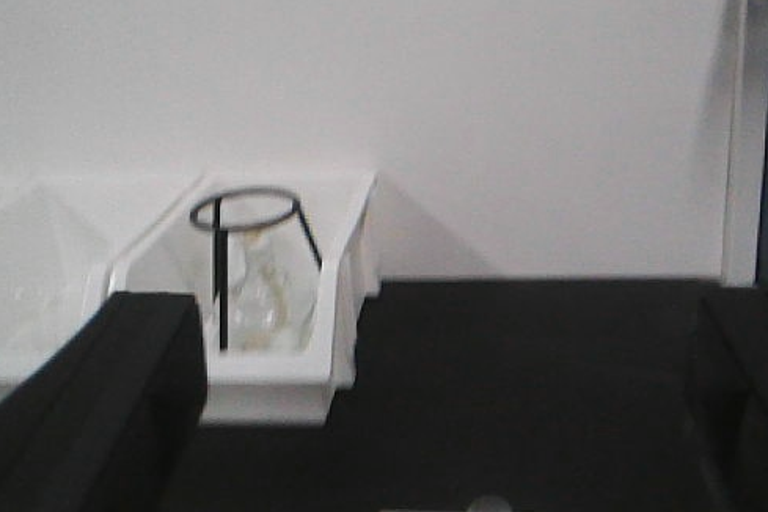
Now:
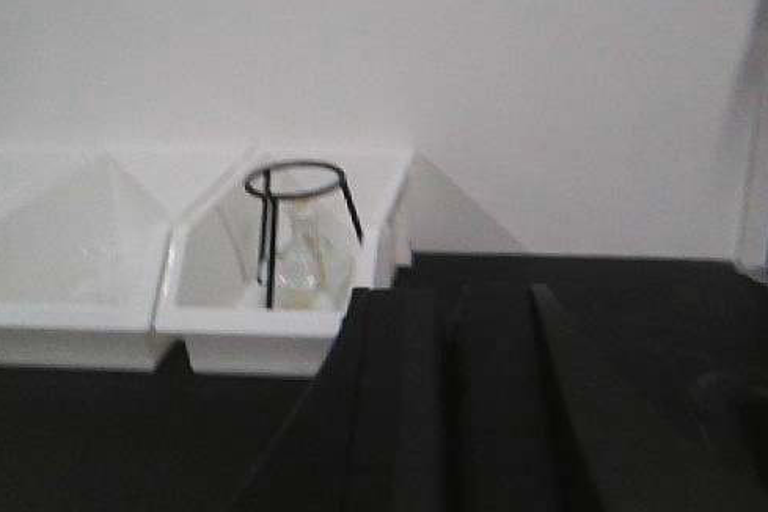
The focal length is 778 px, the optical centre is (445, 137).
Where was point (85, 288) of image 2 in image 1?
[24, 333]
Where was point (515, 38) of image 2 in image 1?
[480, 52]
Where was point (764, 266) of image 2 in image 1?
[751, 282]
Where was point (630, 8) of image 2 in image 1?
[598, 18]
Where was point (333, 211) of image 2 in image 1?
[293, 240]
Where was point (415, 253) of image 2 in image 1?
[384, 281]
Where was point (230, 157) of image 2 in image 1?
[180, 187]
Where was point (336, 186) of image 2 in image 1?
[292, 213]
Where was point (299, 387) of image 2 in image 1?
[256, 435]
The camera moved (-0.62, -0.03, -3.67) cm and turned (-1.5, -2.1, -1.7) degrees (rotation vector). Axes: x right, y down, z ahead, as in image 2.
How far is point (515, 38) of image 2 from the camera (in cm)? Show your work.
Match in image 1: (480, 52)
Lens distortion: small
Without the rotation = (480, 52) rotated by (1.5, 2.1, 1.7) degrees = (512, 33)
Disparity in y = 33 − 38 = -5 px, too small to triangulate
Depth ≈ 70.4 cm
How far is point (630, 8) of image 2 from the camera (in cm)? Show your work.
Match in image 1: (598, 18)
Lens distortion: small
Without the rotation = (598, 18) rotated by (1.5, 2.1, 1.7) degrees = (632, 1)
Disparity in y = 1 − 8 = -7 px, too small to triangulate
Depth ≈ 68.7 cm
